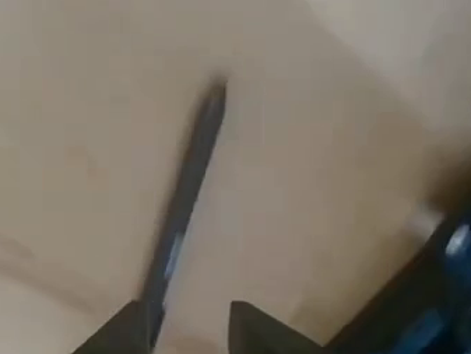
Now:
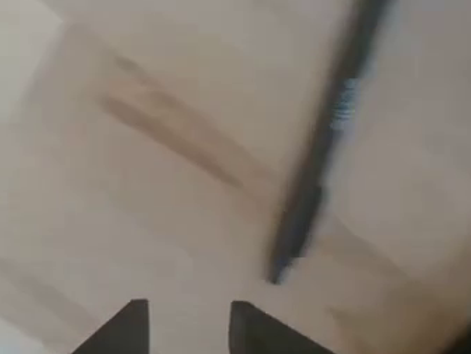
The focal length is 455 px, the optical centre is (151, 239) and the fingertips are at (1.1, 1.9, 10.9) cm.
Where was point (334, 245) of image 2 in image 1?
[175, 342]
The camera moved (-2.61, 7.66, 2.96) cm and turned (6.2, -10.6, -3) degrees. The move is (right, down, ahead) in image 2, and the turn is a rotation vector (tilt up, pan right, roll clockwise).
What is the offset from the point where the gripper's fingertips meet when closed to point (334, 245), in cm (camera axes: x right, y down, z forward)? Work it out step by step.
Match in image 1: (175, 342)
Lens distortion: small
With the camera's turn undone = (175, 342) rotated by (-6.2, 10.6, 3) degrees = (256, 402)
Shift in y = 402 - 245 = 157 px
Pixels from centre = 402 - 239 = 163 px
Depth = (focal length × move down - pixels from centre × move ahead) / shift = (455 × 7.66 - 163 × 2.96) / 157 = (3485.3 - 482.48) / 157 = 3002.82 / 157 = 19.1 cm
Right of the camera = (x - centre x) × depth / focal length = (334 - 151) × 19.1 / 455 = 7.7 cm
Down from the camera = (y - centre y) × depth / focal length = (245 - 239) × 19.1 / 455 = 0.3 cm
From the fingertips = (right, down, depth) - fingertips = (7.7, 0.3, 19.1) - (1.1, 1.9, 10.9) = (6.6, -1.6, 8.2) cm
Between the fingers? no
